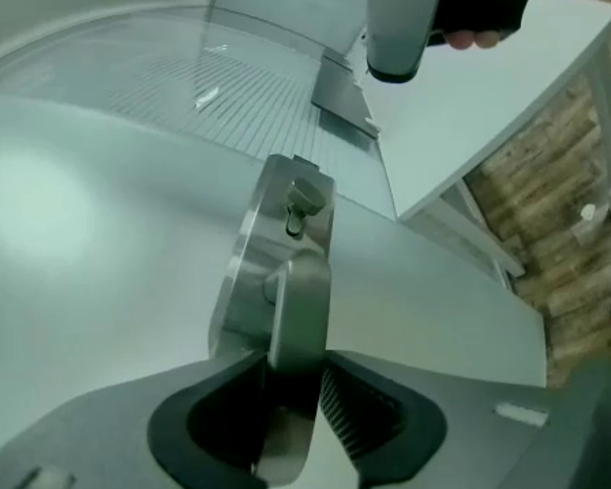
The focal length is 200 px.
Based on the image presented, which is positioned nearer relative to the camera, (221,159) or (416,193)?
(221,159)

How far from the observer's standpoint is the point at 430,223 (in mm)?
499

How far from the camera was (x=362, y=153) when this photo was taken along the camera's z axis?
0.57 metres

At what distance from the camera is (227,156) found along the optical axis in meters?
0.33

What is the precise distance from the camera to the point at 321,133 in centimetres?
52.5

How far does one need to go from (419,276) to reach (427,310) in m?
0.07

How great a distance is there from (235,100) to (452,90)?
0.50 metres

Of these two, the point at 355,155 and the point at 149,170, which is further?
the point at 355,155

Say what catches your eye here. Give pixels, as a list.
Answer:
- steel lock plate [259, 235]
- metal lever handle [296, 303]

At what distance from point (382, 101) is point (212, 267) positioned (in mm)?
769

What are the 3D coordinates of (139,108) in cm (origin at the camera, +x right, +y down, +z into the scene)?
(-31.6, -27.1, 28.8)

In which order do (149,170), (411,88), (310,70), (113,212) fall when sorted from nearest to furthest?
1. (113,212)
2. (149,170)
3. (411,88)
4. (310,70)

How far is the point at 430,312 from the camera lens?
0.36 m

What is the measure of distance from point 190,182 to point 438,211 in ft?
1.72

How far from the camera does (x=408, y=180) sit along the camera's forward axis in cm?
43.0

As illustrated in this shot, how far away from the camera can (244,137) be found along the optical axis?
0.37 metres

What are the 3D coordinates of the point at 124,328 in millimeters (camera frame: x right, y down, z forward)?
(-180, 83, 152)

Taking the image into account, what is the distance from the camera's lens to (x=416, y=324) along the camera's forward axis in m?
0.33
